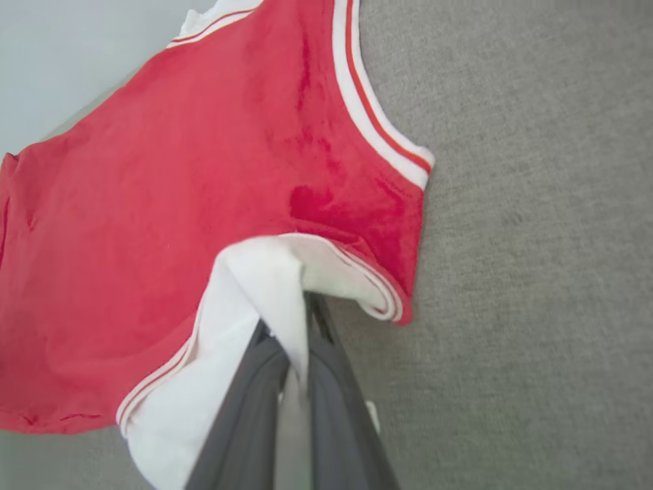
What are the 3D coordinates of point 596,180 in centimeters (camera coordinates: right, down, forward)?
(9.4, -2.2, 12.1)

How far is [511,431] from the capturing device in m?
0.112

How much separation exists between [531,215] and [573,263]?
0.83 inches

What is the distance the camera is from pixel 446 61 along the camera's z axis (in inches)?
6.38

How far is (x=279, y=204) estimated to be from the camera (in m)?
0.164

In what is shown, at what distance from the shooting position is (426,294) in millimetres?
134

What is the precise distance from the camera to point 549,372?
0.367 feet

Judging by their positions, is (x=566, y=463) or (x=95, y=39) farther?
(x=95, y=39)

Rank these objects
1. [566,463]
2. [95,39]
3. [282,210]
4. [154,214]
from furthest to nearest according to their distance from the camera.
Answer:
[95,39] > [154,214] > [282,210] > [566,463]

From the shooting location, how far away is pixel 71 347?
0.731 feet

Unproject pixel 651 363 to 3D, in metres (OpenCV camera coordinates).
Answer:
(0.097, 0.035, 0.103)

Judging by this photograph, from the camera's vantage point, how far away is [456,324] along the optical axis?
12.7cm

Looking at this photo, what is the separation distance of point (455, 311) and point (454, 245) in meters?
0.025

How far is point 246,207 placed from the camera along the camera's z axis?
17.8 centimetres

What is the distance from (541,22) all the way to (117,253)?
0.921 feet

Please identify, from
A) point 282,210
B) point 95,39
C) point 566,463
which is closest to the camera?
point 566,463

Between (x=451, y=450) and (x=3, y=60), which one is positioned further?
(x=3, y=60)

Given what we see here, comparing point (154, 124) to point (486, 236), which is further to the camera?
point (154, 124)

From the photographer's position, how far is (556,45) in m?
0.142

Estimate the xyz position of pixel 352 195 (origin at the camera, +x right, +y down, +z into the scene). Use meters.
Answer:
(0.012, -0.022, 0.152)

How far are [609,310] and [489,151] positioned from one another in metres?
0.070

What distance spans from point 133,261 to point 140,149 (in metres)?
0.098
